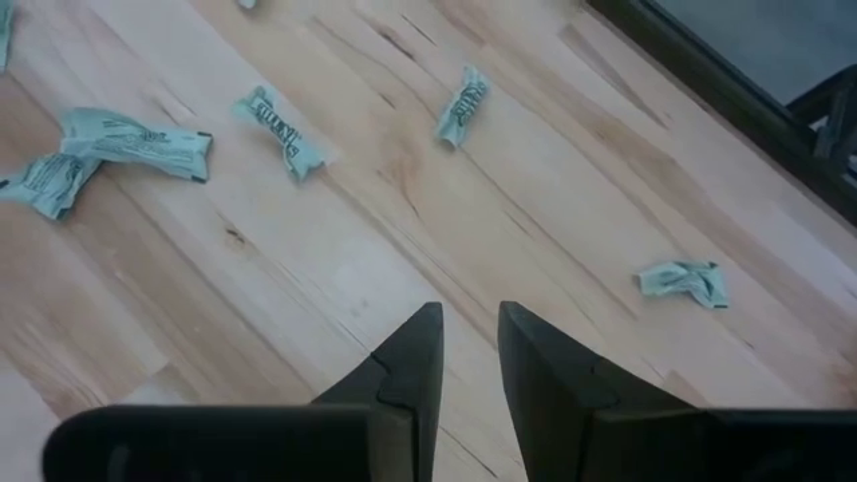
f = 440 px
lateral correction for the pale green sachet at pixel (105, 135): Left 169 mm
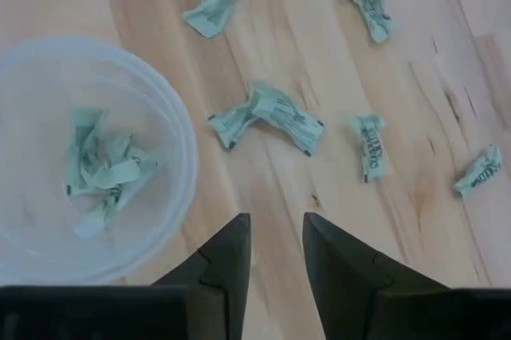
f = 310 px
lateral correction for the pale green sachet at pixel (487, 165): Right 191 mm
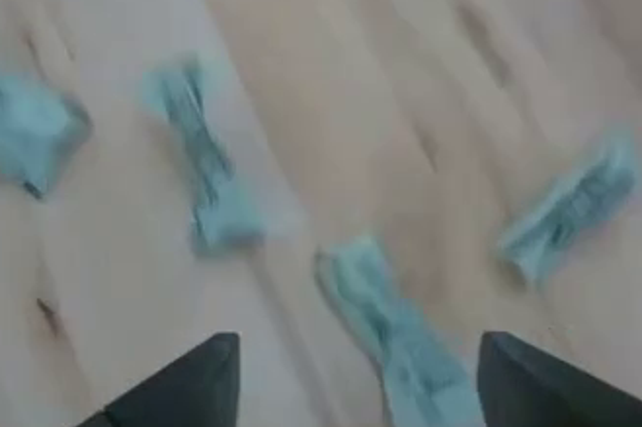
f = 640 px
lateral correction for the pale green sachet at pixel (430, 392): Right 23 mm
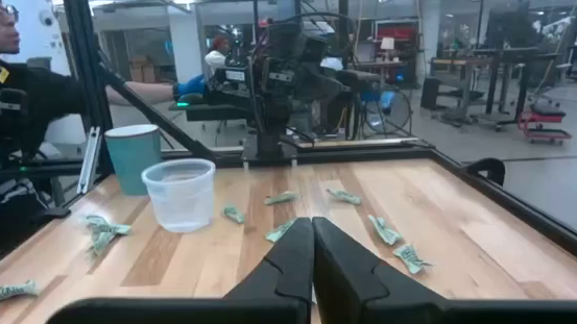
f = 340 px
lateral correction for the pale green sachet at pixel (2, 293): Left 313 mm
